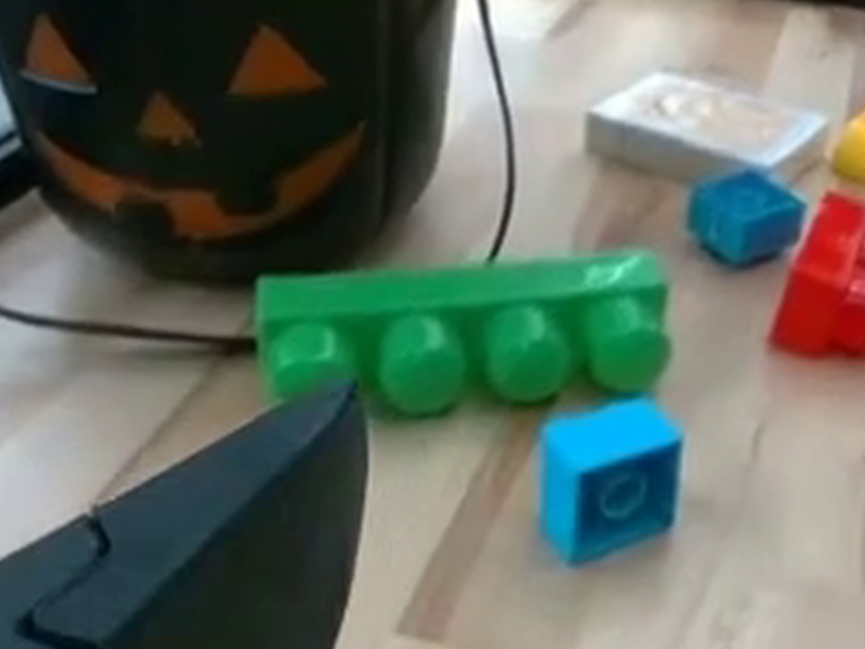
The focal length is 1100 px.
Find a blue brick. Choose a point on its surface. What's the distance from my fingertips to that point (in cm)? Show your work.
Where the fingertips would meet: at (686, 418), depth: about 11.0 cm
Blue brick: at (609, 447), depth: about 28.3 cm
Ahead = object depth - fingertip depth = 28.3 - 11.0 = 17.3 cm
Right of the fingertips: about -0.4 cm
Down from the fingertips: about 3.8 cm
Distance = sqrt(ahead^2 + right^2 + down^2) = sqrt(17.3^2 + (-0.4)^2 + 3.8^2) = 17.7 cm
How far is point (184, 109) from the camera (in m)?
0.338
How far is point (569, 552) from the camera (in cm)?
28.8
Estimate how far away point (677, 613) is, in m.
0.278
